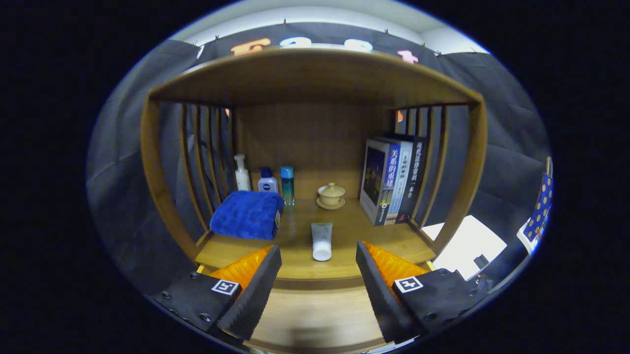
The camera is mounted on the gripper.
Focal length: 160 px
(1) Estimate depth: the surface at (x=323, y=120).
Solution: 494 mm, roughly.
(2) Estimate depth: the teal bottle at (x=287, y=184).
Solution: 529 mm, roughly.
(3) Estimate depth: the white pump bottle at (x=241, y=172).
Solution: 503 mm, roughly.
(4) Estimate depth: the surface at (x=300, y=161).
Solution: 549 mm, roughly.
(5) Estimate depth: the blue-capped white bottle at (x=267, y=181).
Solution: 516 mm, roughly.
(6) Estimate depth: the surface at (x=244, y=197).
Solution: 457 mm, roughly.
